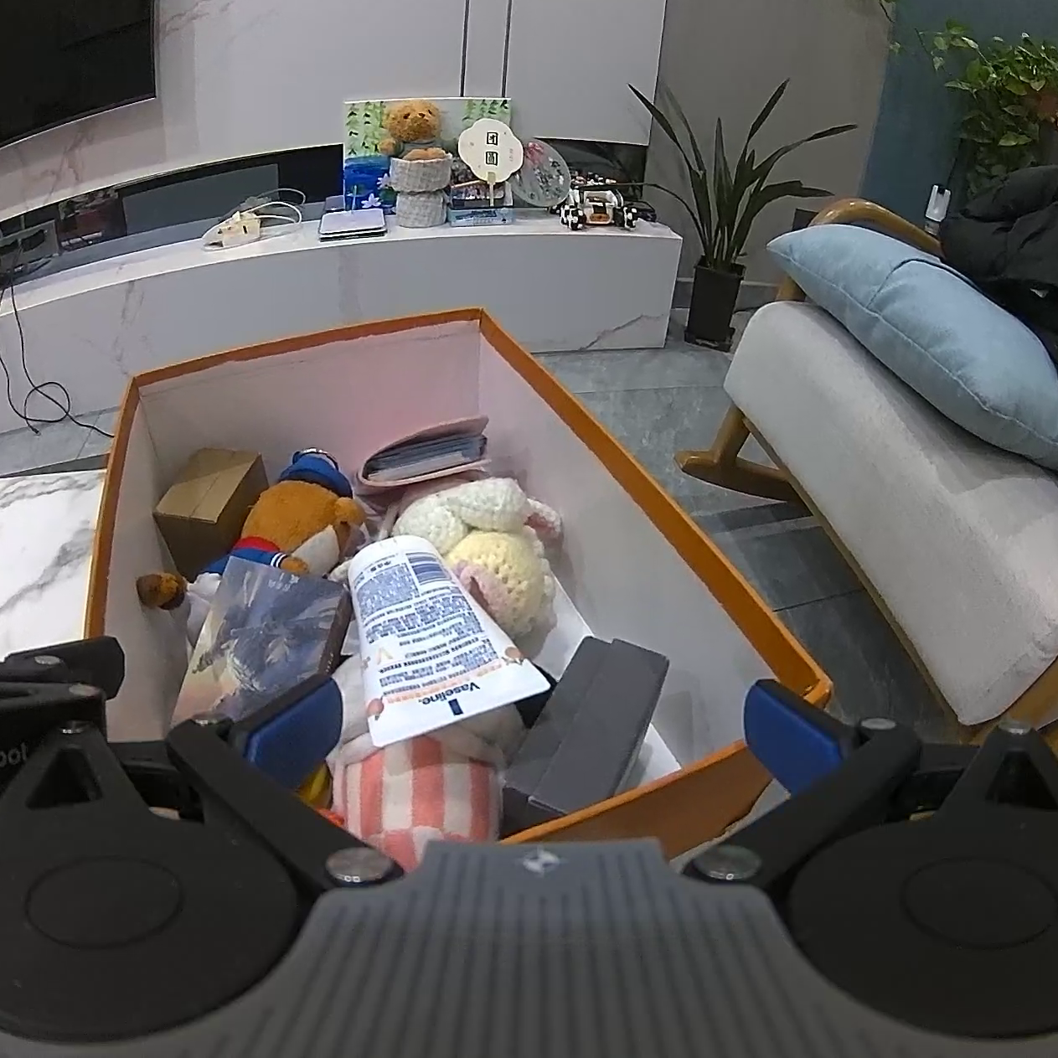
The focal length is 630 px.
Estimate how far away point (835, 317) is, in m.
0.672
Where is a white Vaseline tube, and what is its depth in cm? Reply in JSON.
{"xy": [431, 632], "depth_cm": 21.4}
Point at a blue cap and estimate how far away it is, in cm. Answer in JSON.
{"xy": [317, 471], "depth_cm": 32.1}
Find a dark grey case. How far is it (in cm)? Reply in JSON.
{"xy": [599, 724], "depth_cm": 20.1}
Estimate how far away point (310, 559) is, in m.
0.286
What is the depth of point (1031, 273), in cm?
47.1
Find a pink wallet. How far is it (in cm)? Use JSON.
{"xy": [423, 456], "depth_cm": 31.2}
